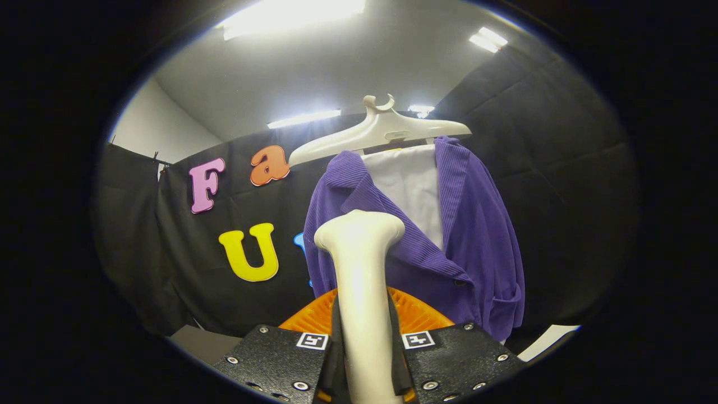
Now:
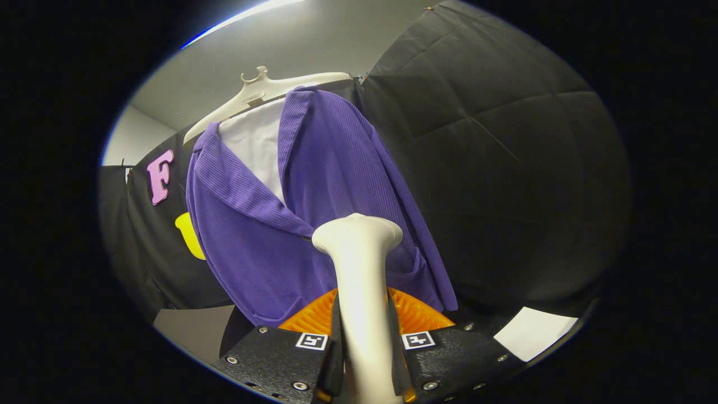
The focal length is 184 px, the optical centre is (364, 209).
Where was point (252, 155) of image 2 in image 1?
[408, 204]
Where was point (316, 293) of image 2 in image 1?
hidden
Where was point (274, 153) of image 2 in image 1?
[433, 207]
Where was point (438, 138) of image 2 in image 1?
[506, 186]
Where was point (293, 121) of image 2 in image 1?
[456, 179]
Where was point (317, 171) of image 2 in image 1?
[473, 229]
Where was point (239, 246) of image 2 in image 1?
hidden
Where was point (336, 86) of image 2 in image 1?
[459, 138]
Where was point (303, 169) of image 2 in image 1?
[464, 226]
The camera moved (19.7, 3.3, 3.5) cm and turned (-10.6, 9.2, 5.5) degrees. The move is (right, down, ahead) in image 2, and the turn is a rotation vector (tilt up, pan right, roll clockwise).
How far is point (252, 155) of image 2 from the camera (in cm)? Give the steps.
Match in image 1: (408, 204)
Lens distortion: too large to triangulate
Estimated depth ≈ 23.9 cm
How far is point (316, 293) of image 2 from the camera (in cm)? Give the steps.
Match in image 1: hidden, so can't triangulate
Estimated depth ≈ 24.3 cm
